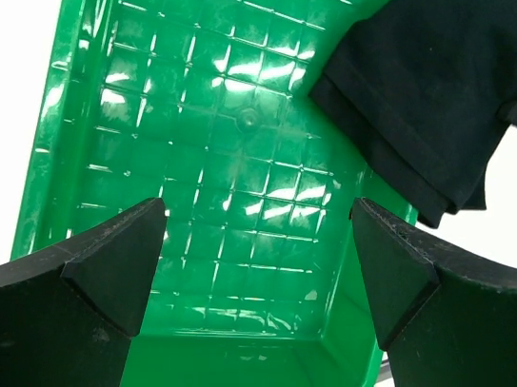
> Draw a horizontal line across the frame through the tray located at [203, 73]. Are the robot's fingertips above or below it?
below
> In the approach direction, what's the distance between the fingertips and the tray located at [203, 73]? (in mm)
138
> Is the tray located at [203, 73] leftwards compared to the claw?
yes
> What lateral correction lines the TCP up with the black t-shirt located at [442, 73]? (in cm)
12.3 to the right
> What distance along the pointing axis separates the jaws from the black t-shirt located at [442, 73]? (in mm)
127
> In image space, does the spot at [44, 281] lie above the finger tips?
no
